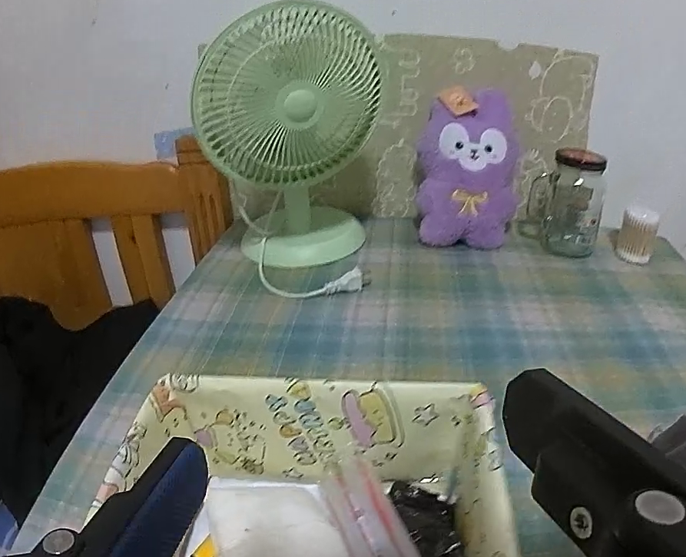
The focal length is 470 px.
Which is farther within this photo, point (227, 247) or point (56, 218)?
point (56, 218)

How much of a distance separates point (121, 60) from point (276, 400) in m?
0.665

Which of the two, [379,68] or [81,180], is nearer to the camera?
[379,68]

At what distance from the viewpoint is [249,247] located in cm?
63.6

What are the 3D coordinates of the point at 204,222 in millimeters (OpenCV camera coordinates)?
(-224, -91, 738)

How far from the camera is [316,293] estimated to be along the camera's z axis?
1.740 feet

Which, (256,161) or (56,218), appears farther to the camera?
(56,218)

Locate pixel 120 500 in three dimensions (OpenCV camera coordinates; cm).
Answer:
(-4.8, 4.5, 8.3)

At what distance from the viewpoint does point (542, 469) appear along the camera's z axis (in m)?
0.068

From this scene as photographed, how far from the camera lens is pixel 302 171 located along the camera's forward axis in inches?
20.62

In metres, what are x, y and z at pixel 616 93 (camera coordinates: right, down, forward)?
(0.399, -0.287, 0.585)

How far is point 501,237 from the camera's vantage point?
0.619 m

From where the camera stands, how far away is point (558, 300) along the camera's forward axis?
503 millimetres

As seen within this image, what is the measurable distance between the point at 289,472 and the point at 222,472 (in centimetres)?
5.0

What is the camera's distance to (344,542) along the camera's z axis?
214 mm

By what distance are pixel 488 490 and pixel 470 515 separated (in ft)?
0.103

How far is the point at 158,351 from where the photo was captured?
45.6 centimetres

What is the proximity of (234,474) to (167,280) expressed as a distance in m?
0.599

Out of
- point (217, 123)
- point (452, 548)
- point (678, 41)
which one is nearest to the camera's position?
point (452, 548)

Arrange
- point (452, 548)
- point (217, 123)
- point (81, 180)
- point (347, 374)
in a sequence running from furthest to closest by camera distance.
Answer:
point (81, 180) > point (217, 123) > point (347, 374) > point (452, 548)

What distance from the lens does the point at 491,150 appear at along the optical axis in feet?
1.931

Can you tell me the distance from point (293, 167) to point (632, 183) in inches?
20.94

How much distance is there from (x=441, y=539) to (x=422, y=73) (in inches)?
23.49
